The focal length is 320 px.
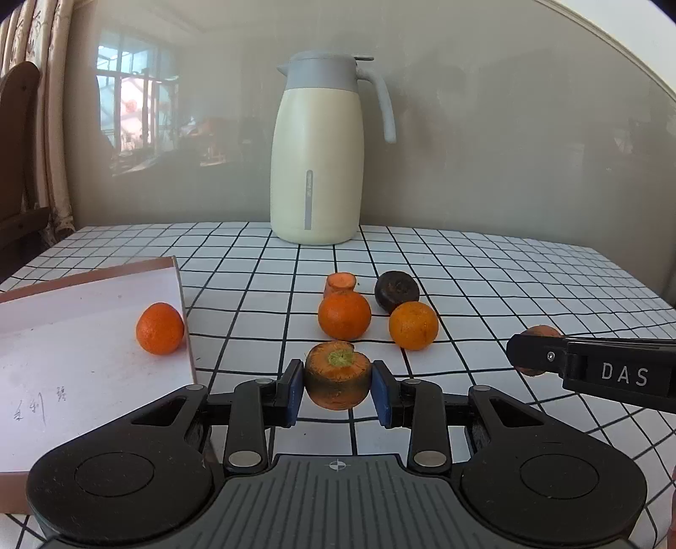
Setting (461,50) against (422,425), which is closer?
(422,425)

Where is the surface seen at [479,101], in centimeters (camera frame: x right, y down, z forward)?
(25.5, -34.5, 45.3)

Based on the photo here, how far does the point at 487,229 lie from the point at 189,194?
0.573 m

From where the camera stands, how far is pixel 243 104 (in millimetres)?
448

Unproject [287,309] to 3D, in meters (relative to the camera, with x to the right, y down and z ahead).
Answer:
(-0.046, 0.016, 0.285)

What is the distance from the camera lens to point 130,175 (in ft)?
1.589

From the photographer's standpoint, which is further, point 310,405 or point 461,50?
point 461,50

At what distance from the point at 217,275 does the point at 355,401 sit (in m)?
0.251

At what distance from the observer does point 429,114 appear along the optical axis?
468mm

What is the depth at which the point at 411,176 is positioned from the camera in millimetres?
519

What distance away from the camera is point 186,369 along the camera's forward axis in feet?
0.660

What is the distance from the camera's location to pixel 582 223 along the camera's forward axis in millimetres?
563

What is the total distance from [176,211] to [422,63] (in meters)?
0.519

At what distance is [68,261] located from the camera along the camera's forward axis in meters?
0.345

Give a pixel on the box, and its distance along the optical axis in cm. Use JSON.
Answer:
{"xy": [85, 359], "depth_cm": 18.8}

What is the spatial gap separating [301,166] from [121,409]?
0.331 metres

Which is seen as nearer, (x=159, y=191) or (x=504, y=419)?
(x=504, y=419)

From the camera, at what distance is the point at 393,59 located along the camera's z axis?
16.57 inches
